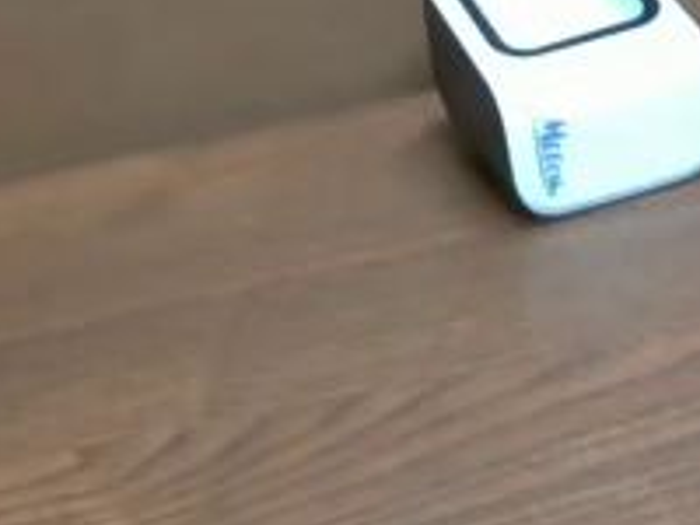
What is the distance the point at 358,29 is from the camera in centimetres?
61.6

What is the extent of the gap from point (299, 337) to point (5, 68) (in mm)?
278

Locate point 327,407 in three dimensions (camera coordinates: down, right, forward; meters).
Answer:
(0.051, -0.009, 0.400)

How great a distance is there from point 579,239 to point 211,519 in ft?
0.64

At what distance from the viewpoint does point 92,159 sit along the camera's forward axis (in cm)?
64.6

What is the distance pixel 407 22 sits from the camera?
617 mm

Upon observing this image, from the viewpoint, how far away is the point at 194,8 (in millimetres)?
603

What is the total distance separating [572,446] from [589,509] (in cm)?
2.8

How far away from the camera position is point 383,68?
24.76 inches

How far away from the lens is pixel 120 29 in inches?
23.85

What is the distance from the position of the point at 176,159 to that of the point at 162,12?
79 mm

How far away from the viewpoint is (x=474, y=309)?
0.44 m

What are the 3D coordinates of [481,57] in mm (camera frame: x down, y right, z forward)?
(-82, 51, 471)

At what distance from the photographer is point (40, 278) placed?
51.9 cm

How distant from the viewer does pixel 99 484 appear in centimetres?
38.2

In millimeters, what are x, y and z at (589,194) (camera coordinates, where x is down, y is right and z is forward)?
(-28, 95, 482)

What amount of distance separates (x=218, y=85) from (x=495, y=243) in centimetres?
21.8
